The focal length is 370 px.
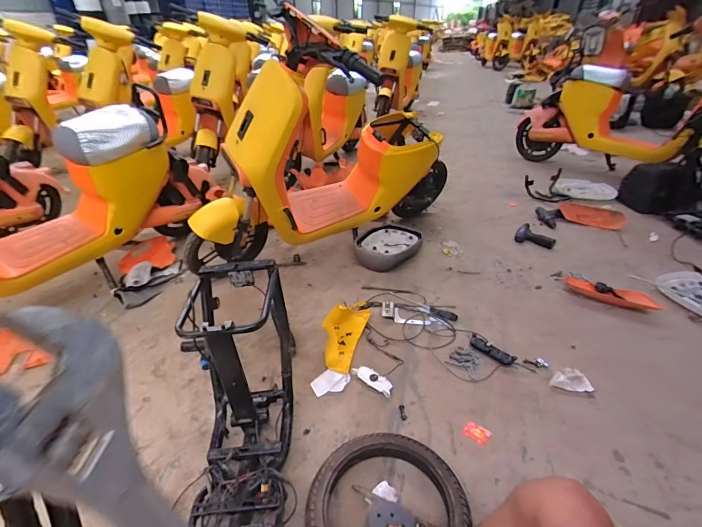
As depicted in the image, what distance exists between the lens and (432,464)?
93.0cm

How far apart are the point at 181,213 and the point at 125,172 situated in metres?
0.34

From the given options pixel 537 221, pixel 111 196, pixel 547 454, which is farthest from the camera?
pixel 537 221

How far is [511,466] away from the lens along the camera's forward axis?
983 millimetres

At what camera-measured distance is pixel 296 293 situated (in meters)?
1.57

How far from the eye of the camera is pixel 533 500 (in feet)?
1.58

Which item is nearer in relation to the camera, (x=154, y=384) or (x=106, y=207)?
(x=154, y=384)

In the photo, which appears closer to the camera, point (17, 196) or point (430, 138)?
point (430, 138)

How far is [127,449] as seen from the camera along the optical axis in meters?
0.24

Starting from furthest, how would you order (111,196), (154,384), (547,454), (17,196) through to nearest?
(17,196)
(111,196)
(154,384)
(547,454)

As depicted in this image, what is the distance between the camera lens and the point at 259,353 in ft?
4.34

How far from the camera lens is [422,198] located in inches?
81.71

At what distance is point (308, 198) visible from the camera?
173.0cm

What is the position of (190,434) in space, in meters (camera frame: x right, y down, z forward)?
(-0.451, 0.481, 1.047)

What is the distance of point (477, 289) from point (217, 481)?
126.8cm

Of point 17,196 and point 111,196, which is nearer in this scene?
point 111,196

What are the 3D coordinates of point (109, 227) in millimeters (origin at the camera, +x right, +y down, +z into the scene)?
(-1042, -155, 1601)

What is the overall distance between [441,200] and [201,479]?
6.650 ft

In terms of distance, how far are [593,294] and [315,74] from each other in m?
1.87

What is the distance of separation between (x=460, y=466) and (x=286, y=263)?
1.19 meters

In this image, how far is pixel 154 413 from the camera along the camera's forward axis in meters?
1.10

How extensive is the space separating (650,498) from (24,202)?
2.77m

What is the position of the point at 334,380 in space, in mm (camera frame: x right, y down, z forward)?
(-53, 378, 1202)
